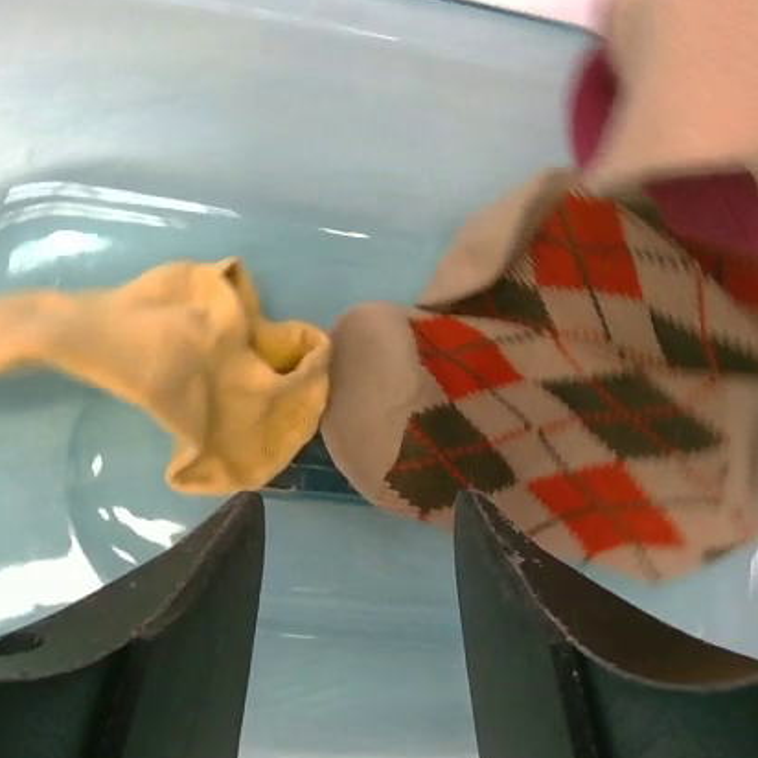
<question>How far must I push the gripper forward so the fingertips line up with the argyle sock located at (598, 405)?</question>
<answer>7.7 cm</answer>
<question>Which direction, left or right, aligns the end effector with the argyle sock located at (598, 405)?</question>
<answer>Right</answer>
